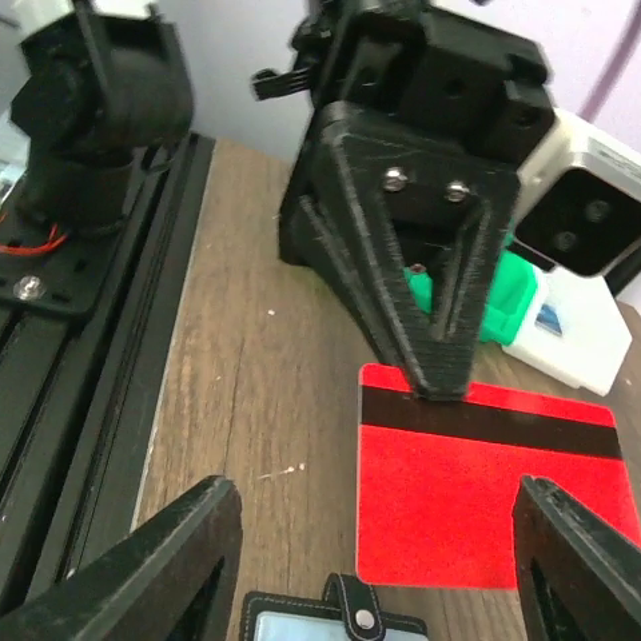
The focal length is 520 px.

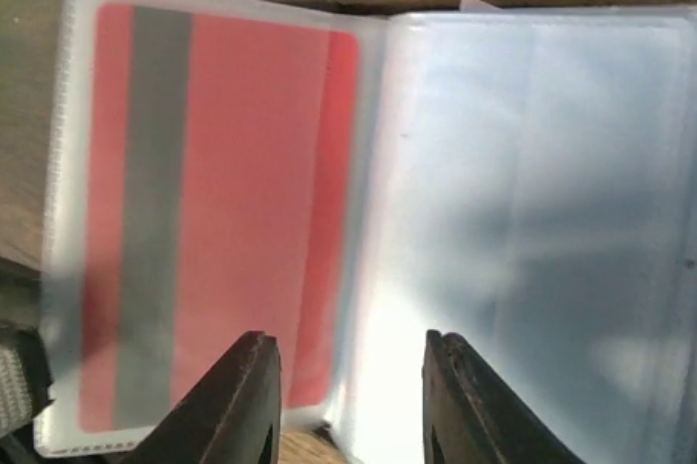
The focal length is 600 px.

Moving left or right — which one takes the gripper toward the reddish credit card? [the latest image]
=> Left
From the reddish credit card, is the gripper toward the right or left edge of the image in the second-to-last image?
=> Left
